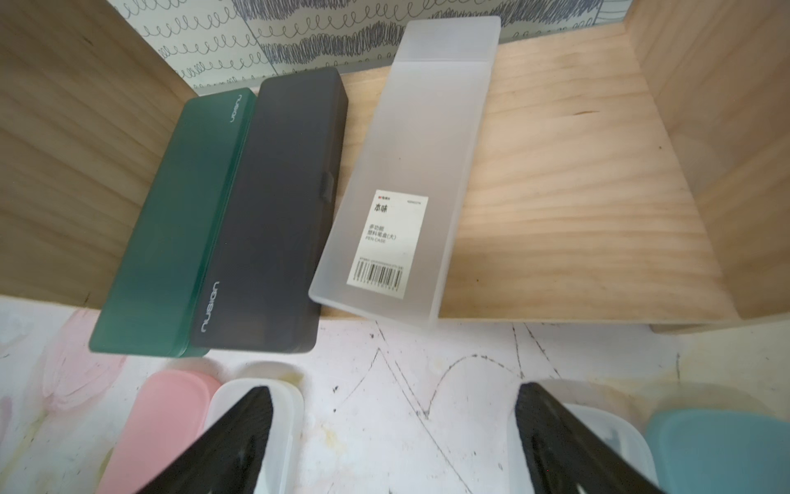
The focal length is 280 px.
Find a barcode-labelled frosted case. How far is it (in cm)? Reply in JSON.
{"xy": [402, 171], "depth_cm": 16.7}
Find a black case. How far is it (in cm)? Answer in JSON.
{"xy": [274, 214], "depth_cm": 17.6}
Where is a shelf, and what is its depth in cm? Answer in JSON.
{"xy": [577, 193], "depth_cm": 16.6}
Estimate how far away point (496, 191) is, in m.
0.177
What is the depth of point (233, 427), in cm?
7.8
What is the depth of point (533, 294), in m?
0.151
